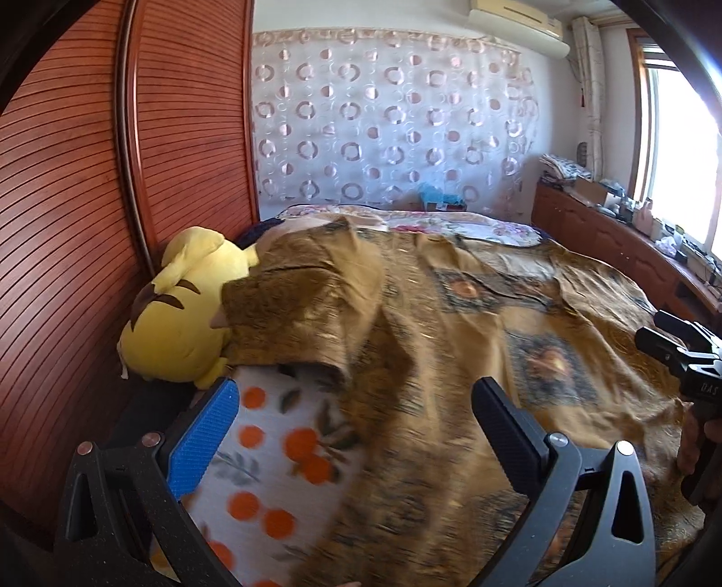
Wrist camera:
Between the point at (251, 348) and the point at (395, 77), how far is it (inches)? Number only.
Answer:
82.1
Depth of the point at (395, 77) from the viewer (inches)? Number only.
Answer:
57.9
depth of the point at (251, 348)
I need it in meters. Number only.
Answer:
0.223
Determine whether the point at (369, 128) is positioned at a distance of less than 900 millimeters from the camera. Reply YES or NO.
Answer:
NO
